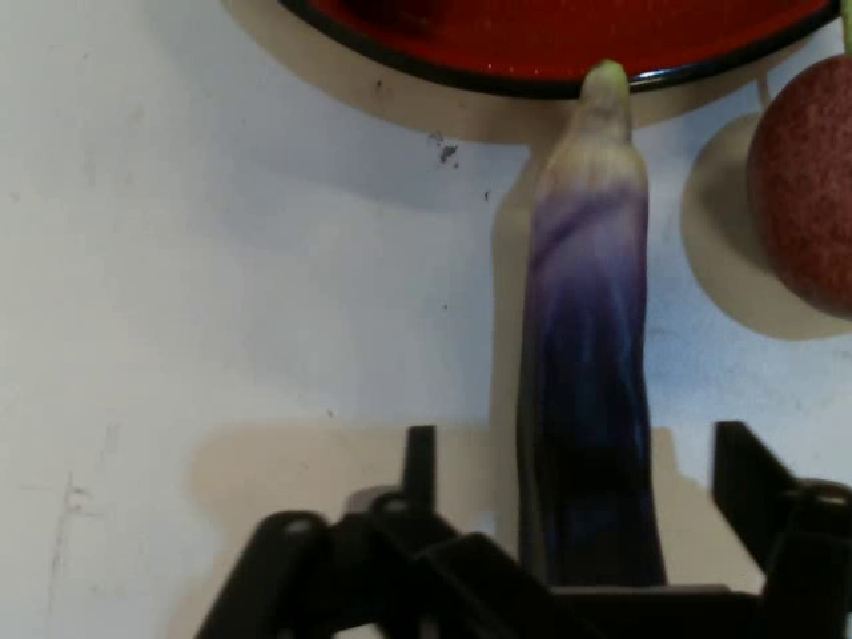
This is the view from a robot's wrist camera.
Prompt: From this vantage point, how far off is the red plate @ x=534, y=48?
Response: The depth is 23.3 cm.

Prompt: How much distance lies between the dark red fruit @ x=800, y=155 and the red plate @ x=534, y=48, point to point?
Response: Somewhere around 8.1 cm.

